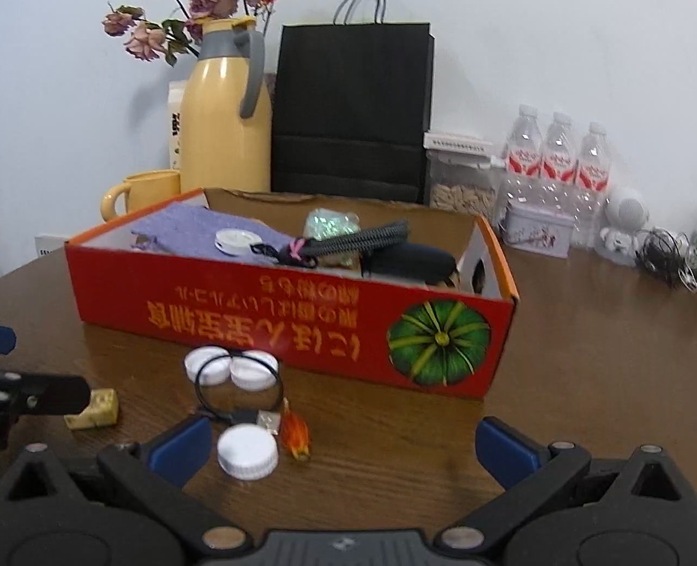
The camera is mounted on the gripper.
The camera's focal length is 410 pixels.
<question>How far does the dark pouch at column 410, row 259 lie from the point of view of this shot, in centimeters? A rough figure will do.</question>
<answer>Approx. 29 centimeters</answer>
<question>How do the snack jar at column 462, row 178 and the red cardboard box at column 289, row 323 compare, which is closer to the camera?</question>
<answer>The red cardboard box</answer>
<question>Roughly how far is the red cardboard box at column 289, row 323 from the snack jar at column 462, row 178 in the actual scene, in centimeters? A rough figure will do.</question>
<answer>Approx. 43 centimeters</answer>
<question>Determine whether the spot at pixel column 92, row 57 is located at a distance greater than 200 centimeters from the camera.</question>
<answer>No</answer>
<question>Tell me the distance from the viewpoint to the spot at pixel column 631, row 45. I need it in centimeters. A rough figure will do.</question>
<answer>Approx. 50 centimeters</answer>
